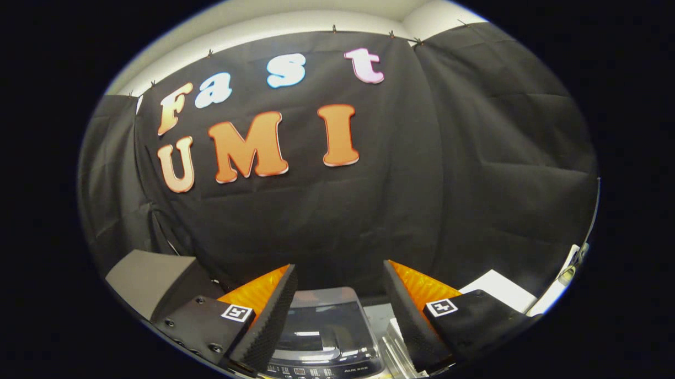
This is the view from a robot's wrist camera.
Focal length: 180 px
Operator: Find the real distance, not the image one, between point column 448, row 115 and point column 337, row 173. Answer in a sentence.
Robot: It's about 650 mm.
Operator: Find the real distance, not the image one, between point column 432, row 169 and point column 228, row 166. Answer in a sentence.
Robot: It's about 997 mm.
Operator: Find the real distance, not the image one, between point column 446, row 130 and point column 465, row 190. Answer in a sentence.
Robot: It's about 352 mm.
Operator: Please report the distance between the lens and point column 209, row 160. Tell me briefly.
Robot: Maybe 714 mm.
